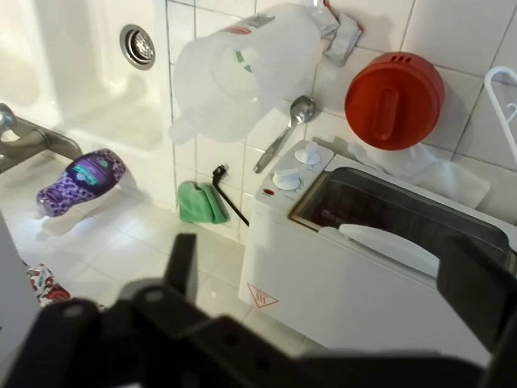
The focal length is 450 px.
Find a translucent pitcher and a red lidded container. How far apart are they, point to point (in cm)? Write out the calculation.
Translucent pitcher: pixel (271, 63), depth ≈ 54.7 cm
Red lidded container: pixel (392, 100), depth ≈ 57.9 cm
Offset in the image plane ≈ 16.1 cm
Depth offset = 57.9 - 54.7 = 3.2 cm
Total distance = √(offset in the image plane² + depth offset²) = √(16.1² + 3.2²) = 16.4 cm
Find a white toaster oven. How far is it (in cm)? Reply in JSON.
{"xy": [321, 286], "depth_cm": 64.2}
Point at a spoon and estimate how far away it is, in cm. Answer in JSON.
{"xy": [286, 131], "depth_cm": 77.6}
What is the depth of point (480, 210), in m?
0.676
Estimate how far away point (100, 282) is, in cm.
90.1
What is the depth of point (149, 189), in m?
1.074
